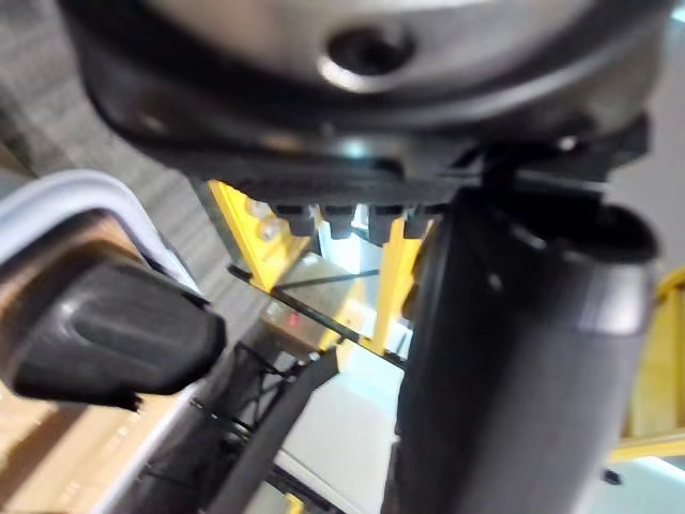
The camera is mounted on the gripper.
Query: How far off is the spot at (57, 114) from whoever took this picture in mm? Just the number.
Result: 641
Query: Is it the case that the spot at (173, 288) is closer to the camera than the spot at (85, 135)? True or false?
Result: true
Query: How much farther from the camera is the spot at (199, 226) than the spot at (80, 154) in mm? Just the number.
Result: 425
